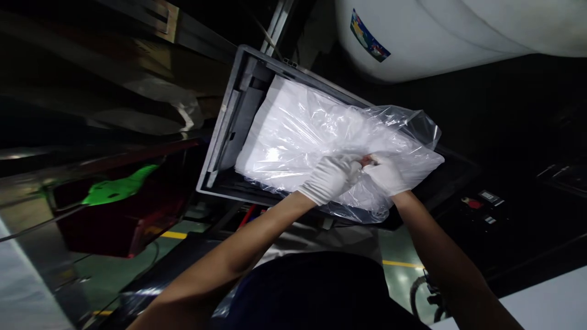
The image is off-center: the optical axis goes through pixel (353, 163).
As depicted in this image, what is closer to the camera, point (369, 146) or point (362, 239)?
point (369, 146)

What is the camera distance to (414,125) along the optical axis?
11.43 inches

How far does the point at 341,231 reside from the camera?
47.6 cm

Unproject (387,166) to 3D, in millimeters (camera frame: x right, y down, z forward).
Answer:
(72, 9, 319)

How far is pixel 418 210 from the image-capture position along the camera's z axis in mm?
280

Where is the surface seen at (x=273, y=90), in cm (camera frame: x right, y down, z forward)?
(-15.6, -19.0, 29.1)

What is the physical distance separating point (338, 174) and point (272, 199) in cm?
21.8

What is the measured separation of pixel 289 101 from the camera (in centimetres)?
29.3

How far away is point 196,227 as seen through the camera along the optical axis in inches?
59.17

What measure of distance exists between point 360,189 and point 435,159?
0.239 meters

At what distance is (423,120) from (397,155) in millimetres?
135

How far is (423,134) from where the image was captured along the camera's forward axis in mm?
301

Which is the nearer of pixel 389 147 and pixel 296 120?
pixel 296 120

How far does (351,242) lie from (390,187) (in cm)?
30.7

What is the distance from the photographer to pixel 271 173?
0.366m

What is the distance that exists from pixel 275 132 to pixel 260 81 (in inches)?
4.60

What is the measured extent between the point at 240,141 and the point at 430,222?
0.442 metres

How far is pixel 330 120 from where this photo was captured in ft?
0.925

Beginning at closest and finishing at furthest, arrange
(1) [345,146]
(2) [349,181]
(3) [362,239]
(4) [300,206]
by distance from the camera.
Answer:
(4) [300,206], (2) [349,181], (1) [345,146], (3) [362,239]

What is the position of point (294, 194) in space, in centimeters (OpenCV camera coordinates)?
(-11.0, 7.7, 28.0)

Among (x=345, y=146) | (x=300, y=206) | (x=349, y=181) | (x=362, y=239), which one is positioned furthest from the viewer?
(x=362, y=239)

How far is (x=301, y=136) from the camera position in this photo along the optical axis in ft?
1.063

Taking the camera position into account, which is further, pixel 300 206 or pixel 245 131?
pixel 245 131
